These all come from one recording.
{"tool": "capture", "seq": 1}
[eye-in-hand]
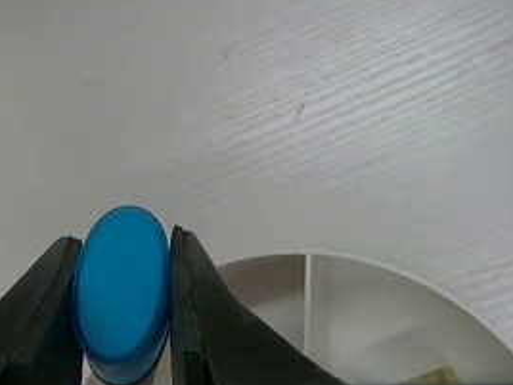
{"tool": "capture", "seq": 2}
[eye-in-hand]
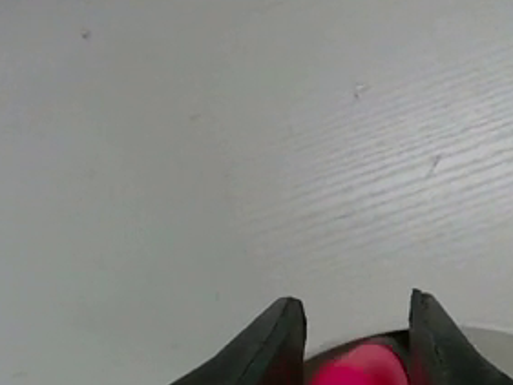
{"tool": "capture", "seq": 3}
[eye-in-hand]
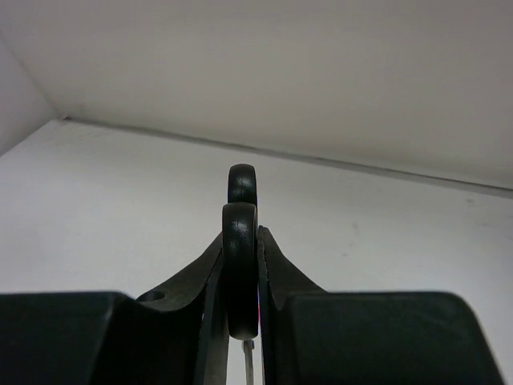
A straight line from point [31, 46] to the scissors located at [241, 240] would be 88.2 centimetres long.
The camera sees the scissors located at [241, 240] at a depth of 10.0 centimetres.
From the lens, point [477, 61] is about 38.5 centimetres away.
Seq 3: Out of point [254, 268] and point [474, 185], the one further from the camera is point [474, 185].
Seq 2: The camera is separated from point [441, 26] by 27.7 centimetres.
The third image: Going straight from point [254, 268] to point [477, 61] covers 43.5 centimetres.
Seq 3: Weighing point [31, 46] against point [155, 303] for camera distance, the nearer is point [155, 303].
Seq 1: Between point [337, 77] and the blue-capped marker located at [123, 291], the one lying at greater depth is point [337, 77].
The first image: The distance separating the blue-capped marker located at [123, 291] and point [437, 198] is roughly 21.6 centimetres.
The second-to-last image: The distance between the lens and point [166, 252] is 29.1 centimetres.
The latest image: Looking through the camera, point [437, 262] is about 41.3 centimetres away.
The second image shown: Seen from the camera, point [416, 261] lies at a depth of 26.5 centimetres.
